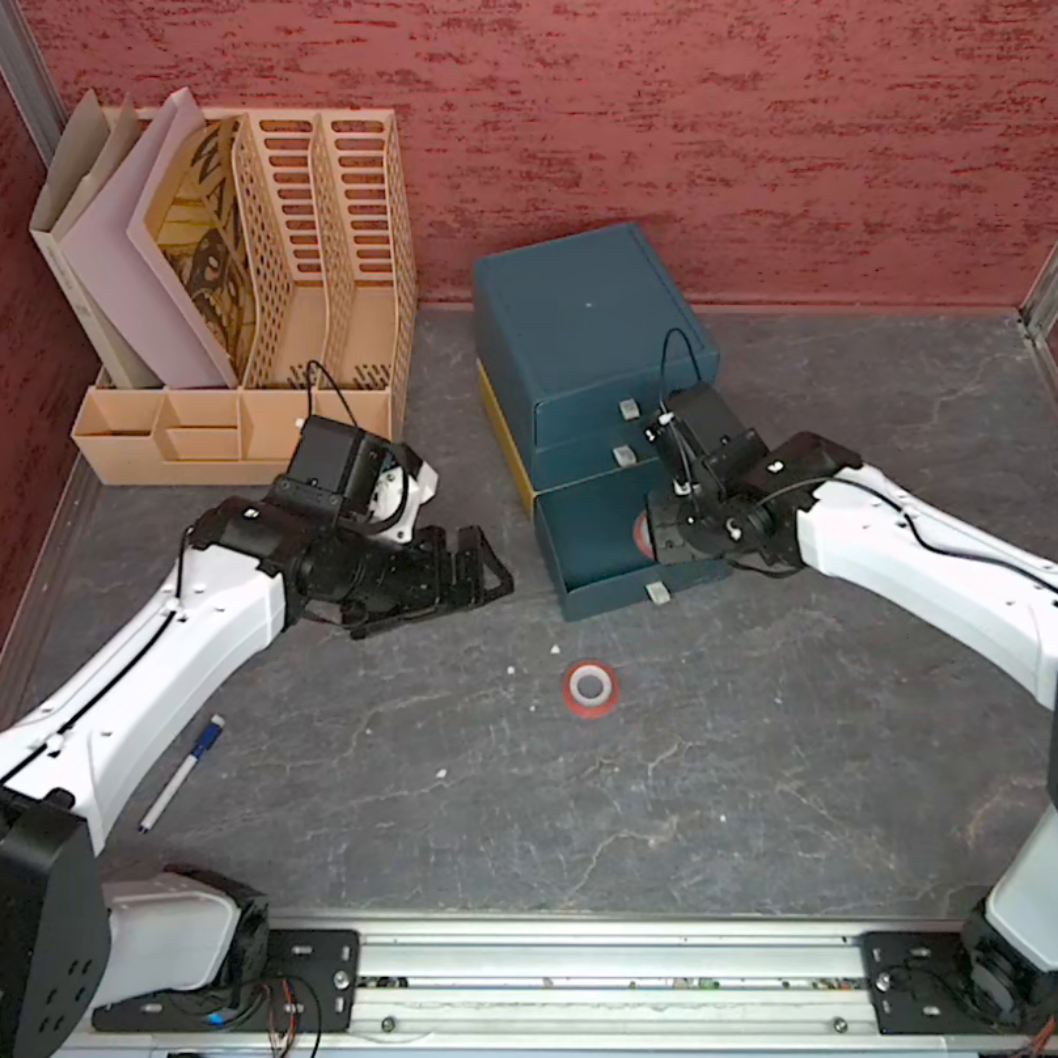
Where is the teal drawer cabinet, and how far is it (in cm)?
(579, 339), 90.4 cm
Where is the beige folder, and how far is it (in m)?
(115, 367), 1.010 m
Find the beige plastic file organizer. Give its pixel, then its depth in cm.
(310, 326), 119.3 cm
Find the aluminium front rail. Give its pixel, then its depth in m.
(432, 985), 0.765 m
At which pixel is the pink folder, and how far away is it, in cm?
(153, 343), 100.7 cm
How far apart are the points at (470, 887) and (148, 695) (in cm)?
43.9
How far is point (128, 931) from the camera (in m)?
0.523
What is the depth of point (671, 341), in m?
0.706
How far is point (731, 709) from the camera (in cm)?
90.6
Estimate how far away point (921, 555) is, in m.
0.543
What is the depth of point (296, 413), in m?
1.039
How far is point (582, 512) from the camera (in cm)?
97.1
